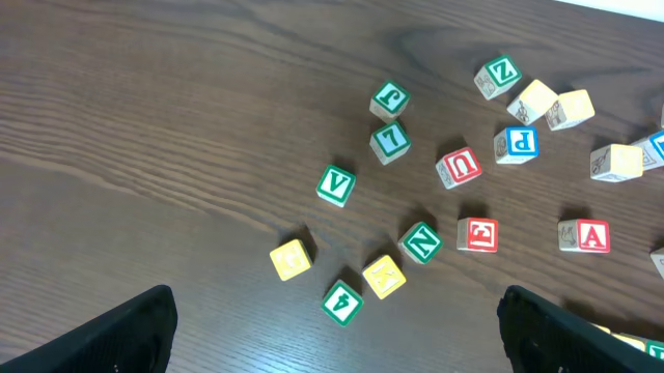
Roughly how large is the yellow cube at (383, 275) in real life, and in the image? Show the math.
Actual span ≈ 3.1 cm
Opposite edges: (374, 262), (393, 290)
Span in pixels = sqrt((393 - 374)^2 + (290 - 262)^2) = 34 px
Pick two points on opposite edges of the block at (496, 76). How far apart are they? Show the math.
Actual span ≈ 3.4 cm
Opposite edges: (488, 63), (506, 90)
Span in pixels = sqrt((506 - 488)^2 + (90 - 63)^2) = 32 px
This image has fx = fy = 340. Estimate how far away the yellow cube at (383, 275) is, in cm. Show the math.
Distance = focal length * actual span / span in pixels = 340 * 3.1 / 34 = 31.0 cm
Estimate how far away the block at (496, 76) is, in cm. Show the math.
Distance = focal length * actual span / span in pixels = 340 * 3.4 / 32 = 36.1 cm
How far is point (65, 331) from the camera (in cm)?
34.1
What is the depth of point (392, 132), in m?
0.342
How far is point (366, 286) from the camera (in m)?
0.342
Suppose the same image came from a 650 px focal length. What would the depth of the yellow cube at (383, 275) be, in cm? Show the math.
Distance = focal length * actual span / span in pixels = 650 * 3.1 / 34 = 59.3 cm
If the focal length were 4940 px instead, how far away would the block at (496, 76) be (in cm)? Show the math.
Distance = focal length * actual span / span in pixels = 4940 * 3.4 / 32 = 524.9 cm
